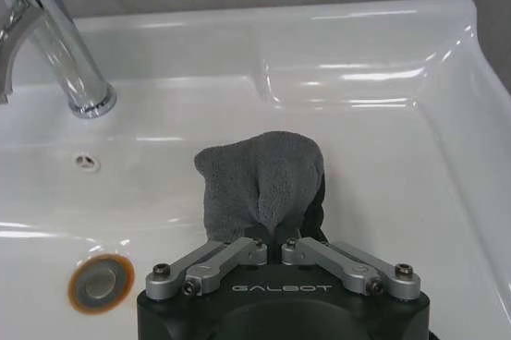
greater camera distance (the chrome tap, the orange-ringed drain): the orange-ringed drain
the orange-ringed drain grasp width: 71 mm
